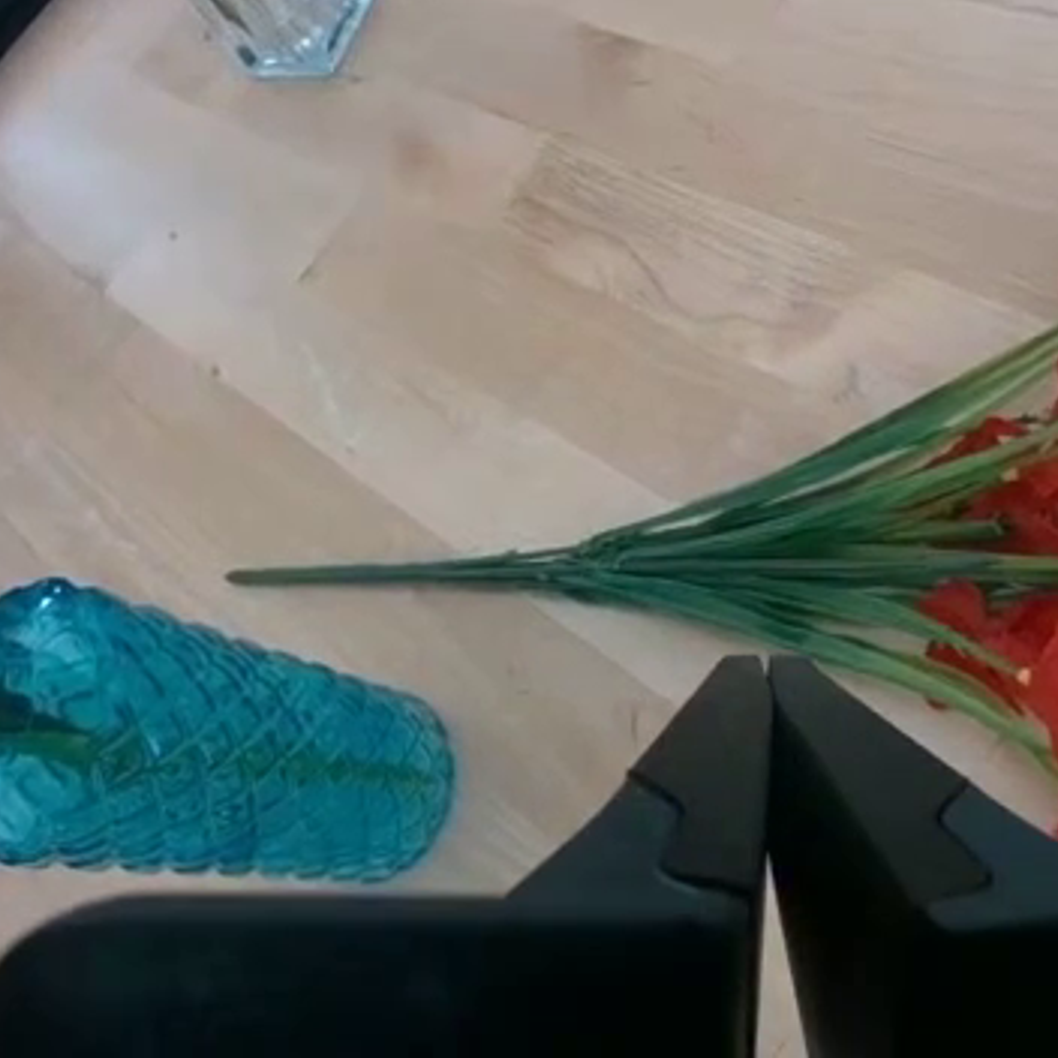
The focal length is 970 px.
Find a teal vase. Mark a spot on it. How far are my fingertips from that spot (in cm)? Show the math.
Where the fingertips would meet: at (771, 688), depth ≈ 10.9 cm
Teal vase: at (148, 746), depth ≈ 18.3 cm
Ahead = object depth - fingertip depth = 18.3 - 10.9 = 7.4 cm
Right of the fingertips ≈ -11.1 cm
Down from the fingertips ≈ 2.4 cm
Distance = sqrt(ahead^2 + right^2 + down^2) = sqrt(7.4^2 + (-11.1)^2 + 2.4^2) = 13.6 cm
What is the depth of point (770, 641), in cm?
24.6
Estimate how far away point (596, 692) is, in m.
0.26
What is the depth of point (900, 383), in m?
0.27
